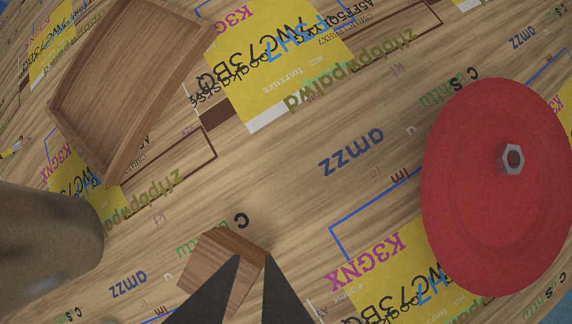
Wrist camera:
The camera is separated from the nut at column 515, row 159 by 14.4 centimeters.
In the real scene, the nut at column 515, row 159 and the plate at column 489, row 206 are separated by 3.8 centimeters, point to point.
Of the tray at column 125, row 81 and the block at column 217, row 254, nearest the camera position is the block.
From the camera's viewpoint, the closer of the pencil at column 13, row 148 and the plate at column 489, row 206 is the plate.
Point column 330, row 96 lies at roughly 17.0 centimeters from the camera.
Looking at the cup at column 44, row 243 and point column 300, row 15, what sits nearer the lens is the cup at column 44, row 243.
Of the two, point column 117, row 77 and point column 313, row 299, the farther is point column 117, row 77.
From the lens, point column 129, row 13 is about 19.3 centimeters away.
